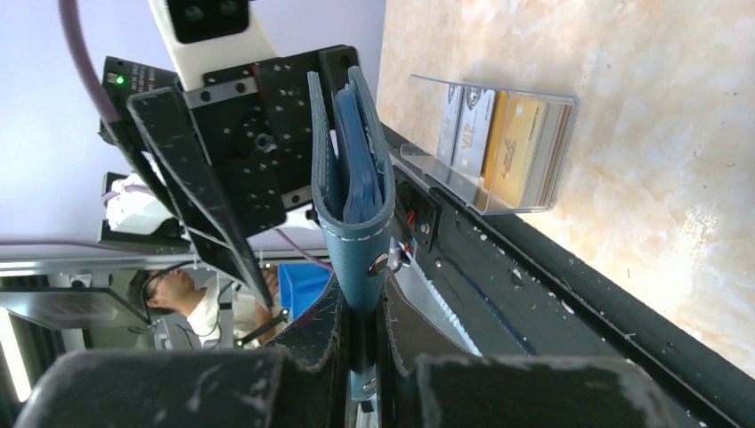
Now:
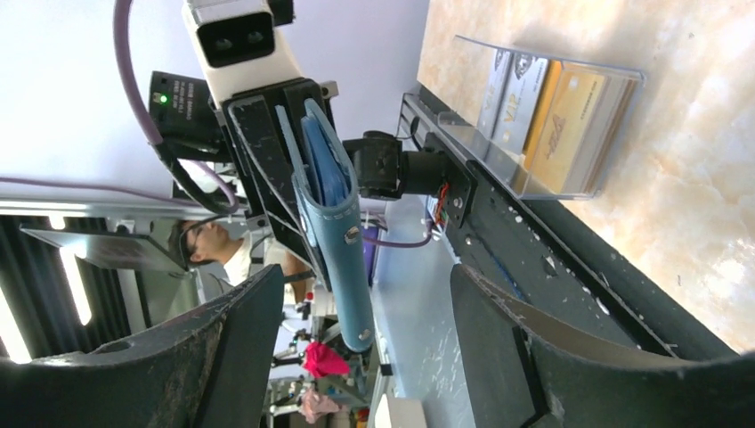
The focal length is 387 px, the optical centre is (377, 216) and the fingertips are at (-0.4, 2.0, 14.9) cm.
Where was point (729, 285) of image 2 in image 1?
[669, 271]
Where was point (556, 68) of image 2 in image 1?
[502, 98]
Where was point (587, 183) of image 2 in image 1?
[541, 196]
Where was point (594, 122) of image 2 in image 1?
[540, 142]
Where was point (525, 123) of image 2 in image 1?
[481, 148]
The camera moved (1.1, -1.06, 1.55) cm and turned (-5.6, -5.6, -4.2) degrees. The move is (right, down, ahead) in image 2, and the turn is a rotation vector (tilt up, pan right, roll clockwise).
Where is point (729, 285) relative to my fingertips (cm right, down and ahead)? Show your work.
In image 1: (669, 271)
Lens distortion: small
With the camera's turn undone = (669, 271) rotated by (5.6, 5.6, 4.2) degrees = (725, 260)
Parallax in y = 260 − 285 = -25 px
Pixels from centre = 260 − 216 = 44 px
Depth = (focal length × move down − pixels from centre × move ahead) ÷ parallax = (387 × (-1.06) − 44 × 1.55) ÷ (-25) = (-410.22 − 68.2) ÷ (-25) = -478.42 ÷ (-25) = 19.1 cm
Right of the camera ≈ 17.7 cm
Down from the camera ≈ 3.5 cm
From the fingertips = (right, down, depth) − fingertips = (17.7, 3.5, 19.1) − (-0.4, 2.0, 14.9) = (18.1, 1.5, 4.2) cm
Is that point where the fingertips would close? no
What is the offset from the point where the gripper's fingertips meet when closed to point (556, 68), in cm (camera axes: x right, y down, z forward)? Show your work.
In image 1: (502, 98)
Lens distortion: small
With the camera's turn undone = (502, 98) rotated by (5.6, 5.6, 4.2) degrees = (561, 61)
Parallax in y = 61 − 68 = -7 px, too small to triangulate
Depth ≈ 29.2 cm
Right of the camera ≈ 13.6 cm
Down from the camera ≈ -11.3 cm
From the fingertips = (right, down, depth) − fingertips = (13.6, -11.3, 29.2) − (-0.4, 2.0, 14.9) = (14.0, -13.3, 14.3) cm
Is that point where the fingertips would close? no
